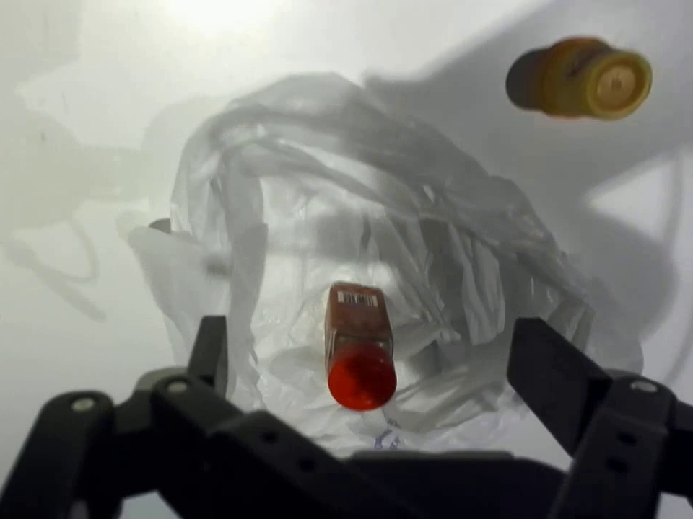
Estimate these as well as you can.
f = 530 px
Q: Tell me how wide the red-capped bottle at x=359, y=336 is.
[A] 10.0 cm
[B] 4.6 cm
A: [B] 4.6 cm
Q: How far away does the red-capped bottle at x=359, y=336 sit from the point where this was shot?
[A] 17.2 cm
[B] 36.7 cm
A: [B] 36.7 cm
